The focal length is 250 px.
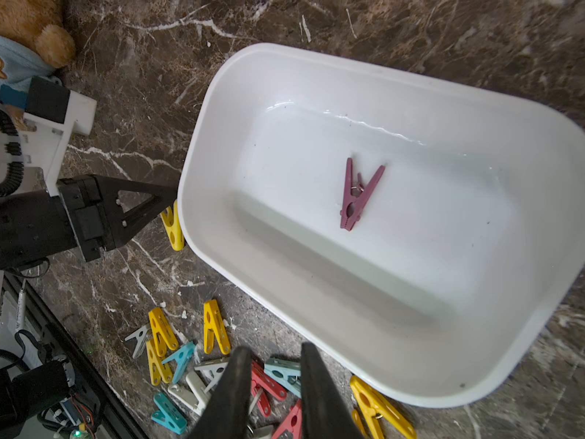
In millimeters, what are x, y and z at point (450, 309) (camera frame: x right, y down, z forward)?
(117, 62, 192)

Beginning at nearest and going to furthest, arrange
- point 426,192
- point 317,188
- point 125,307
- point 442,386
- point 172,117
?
point 442,386, point 426,192, point 317,188, point 172,117, point 125,307

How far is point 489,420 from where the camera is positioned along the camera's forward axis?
18.9cm

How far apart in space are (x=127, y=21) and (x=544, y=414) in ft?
1.878

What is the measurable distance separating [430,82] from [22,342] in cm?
68.8

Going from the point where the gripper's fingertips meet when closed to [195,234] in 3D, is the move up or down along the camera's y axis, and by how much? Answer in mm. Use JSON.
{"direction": "up", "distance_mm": 38}

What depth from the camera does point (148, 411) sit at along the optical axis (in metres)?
0.331

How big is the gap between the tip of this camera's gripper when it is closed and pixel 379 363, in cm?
10.7

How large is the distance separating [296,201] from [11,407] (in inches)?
19.09

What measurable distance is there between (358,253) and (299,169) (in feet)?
0.291

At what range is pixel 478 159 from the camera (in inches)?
6.98

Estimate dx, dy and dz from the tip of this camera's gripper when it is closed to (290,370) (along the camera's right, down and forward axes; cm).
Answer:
(0.4, 8.3, 13.8)

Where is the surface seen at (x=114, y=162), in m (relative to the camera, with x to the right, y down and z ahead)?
(-0.266, -0.079, 0.345)

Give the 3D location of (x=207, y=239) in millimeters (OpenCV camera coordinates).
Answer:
(-76, 16, 212)

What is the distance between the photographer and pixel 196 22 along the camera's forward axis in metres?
0.280

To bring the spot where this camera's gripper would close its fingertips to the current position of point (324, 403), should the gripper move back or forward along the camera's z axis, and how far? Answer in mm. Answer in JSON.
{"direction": "back", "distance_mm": 28}

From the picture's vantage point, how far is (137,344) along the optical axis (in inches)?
12.47

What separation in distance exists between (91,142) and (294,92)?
35.0 centimetres

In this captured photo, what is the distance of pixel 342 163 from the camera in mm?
218

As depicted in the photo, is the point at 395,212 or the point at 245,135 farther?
the point at 245,135

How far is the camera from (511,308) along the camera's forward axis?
6.01 inches

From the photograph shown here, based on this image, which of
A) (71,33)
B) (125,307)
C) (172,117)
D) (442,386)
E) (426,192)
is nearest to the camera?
(442,386)

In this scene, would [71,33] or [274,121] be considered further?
[71,33]

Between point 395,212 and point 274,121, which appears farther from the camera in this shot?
point 274,121

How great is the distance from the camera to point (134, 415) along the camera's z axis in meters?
0.343

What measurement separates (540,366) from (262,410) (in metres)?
0.225

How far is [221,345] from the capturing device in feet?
0.865
